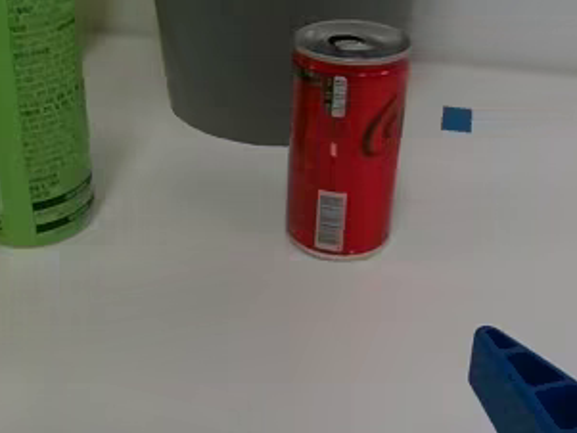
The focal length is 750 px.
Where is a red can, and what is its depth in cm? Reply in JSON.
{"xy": [349, 96], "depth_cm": 32.0}
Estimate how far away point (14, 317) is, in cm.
33.0
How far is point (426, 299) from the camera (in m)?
0.335
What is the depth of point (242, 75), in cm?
45.0
